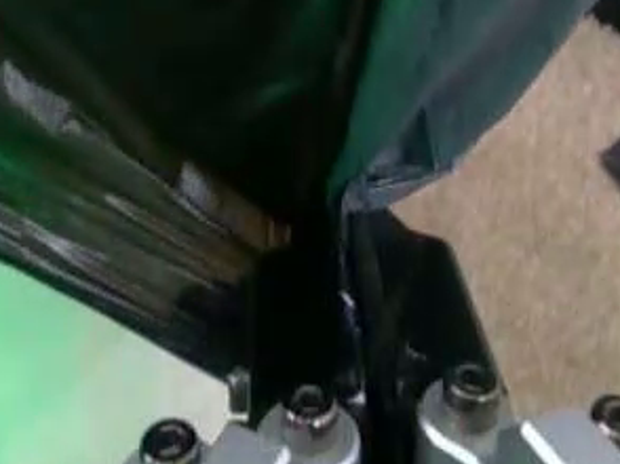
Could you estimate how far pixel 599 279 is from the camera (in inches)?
16.25

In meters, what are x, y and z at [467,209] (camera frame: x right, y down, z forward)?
(0.095, -0.010, 0.424)

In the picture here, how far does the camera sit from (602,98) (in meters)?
0.50

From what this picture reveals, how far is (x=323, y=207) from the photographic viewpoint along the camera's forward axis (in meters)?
0.12

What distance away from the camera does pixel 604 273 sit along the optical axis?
415mm

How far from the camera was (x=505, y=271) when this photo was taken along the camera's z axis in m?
0.41

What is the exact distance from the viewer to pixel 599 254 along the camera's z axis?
42.3 cm

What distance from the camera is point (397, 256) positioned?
11.8 centimetres

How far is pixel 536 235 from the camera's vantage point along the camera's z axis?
16.67 inches

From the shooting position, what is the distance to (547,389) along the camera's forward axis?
369 mm
